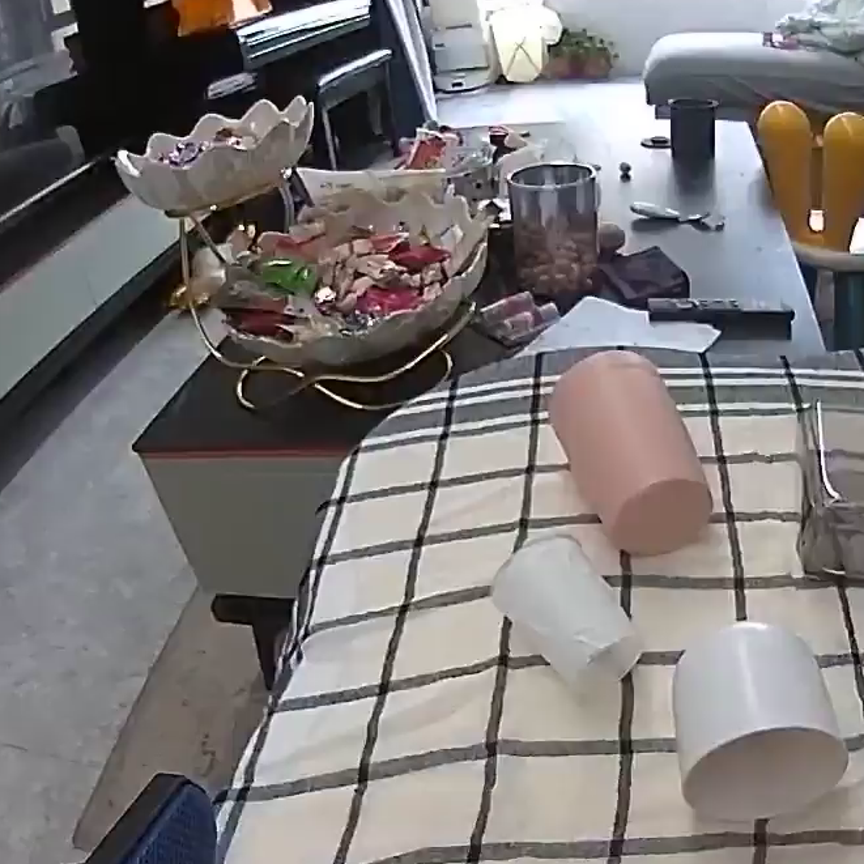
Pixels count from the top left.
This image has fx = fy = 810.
From this view, does the pink cup at x=638, y=476 appear narrower than 0.04 m? Return a boolean.
false
Direction in the image for moving the pink cup at x=638, y=476 to the white cup at x=754, y=724? Answer up or down.
down
Is the white cup at x=754, y=724 narrow enough to fit between the fingers when they open to 0.1 m? Return a boolean.
true
For the pink cup at x=638, y=476 to end up horizontally centred in the image, which way sideways does it need to move?
left
answer left or right: which way must the white cup at x=754, y=724 move to be horizontally centred in the image?
left
